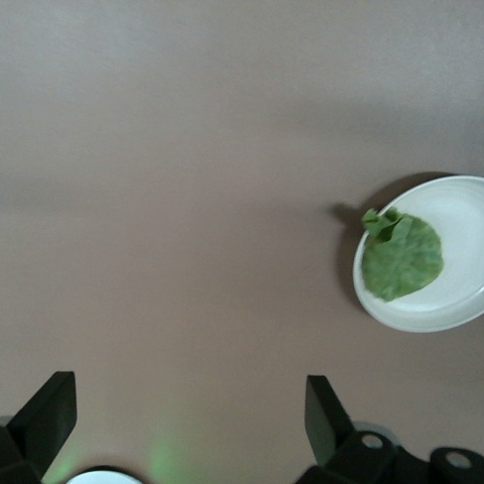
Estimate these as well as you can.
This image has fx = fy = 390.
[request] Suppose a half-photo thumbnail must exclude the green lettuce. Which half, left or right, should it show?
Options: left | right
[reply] left
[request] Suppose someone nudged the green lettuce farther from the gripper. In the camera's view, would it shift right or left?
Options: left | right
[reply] right
